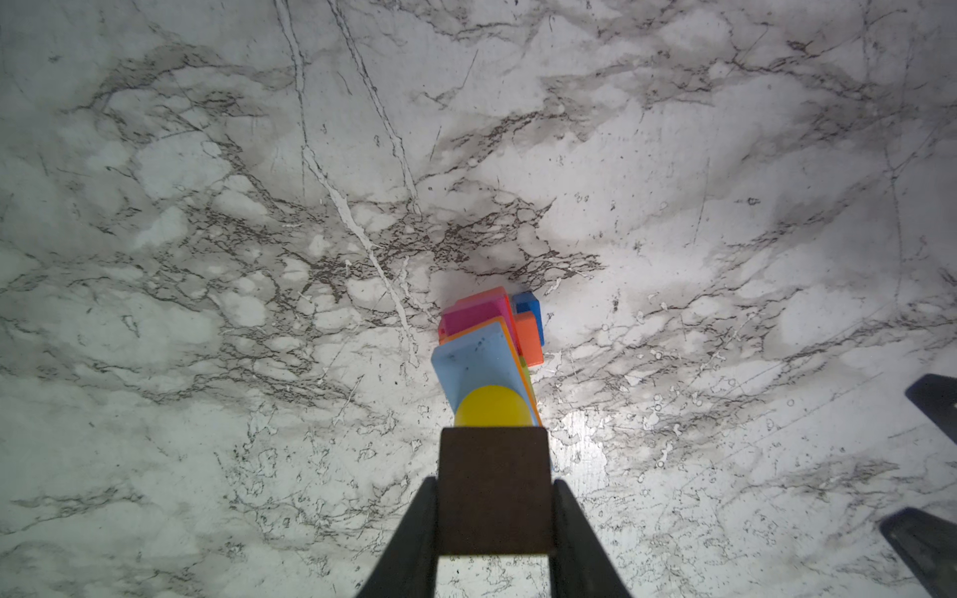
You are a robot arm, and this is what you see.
the dark brown block how wide
Measure in millimetres. A rough figure will do.
Answer: ~28 mm
Camera distance of the dark brown block (millimetres)? A rough figure will do.
Answer: ~87 mm
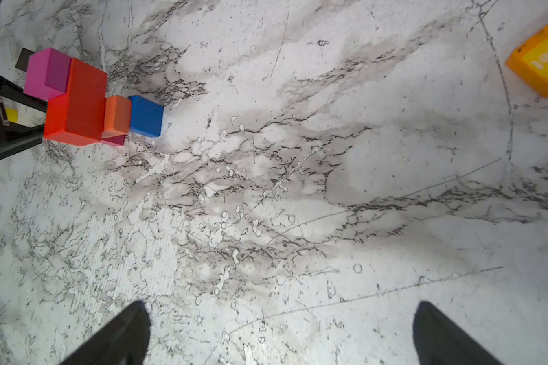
the magenta block near (x=47, y=64) how wide
Measure in millimetres. A rough figure will do.
Answer: ~33 mm
Camera distance of the magenta block near (x=47, y=64) (millimetres)? A rough figure will do.
Answer: ~205 mm
